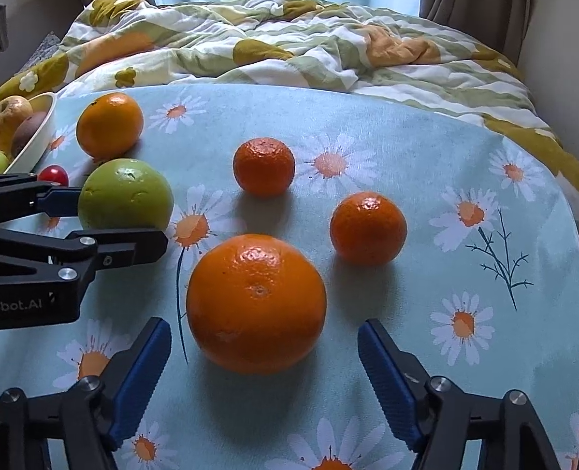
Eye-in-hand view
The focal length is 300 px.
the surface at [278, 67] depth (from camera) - 454 mm
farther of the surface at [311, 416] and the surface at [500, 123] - the surface at [500, 123]
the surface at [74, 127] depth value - 252 mm
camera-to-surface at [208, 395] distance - 122 mm
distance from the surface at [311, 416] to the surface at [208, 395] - 50 mm
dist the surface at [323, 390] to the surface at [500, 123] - 551 mm
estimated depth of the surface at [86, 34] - 723 mm
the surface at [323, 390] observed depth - 122 mm
